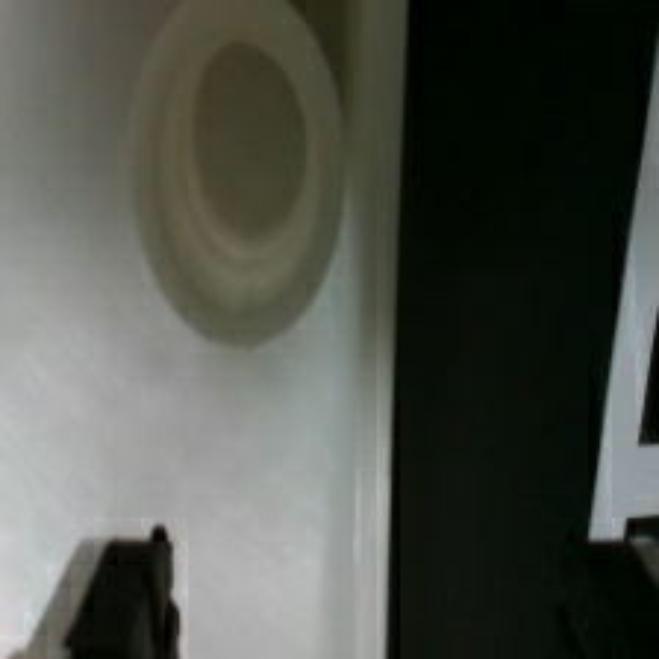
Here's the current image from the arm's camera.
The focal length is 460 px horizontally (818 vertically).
distance from camera to point <516, 375>: 0.12 m
greater camera distance (point <625, 116>, point <616, 595>): point <625, 116>
true distance point <75, 478> to point <560, 48>: 0.12 m
depth of point <75, 478>: 0.11 m
point <560, 48> z distance from camera: 0.10 m
point <595, 177> camera range: 0.11 m
point <63, 295> distance from lens: 0.10 m
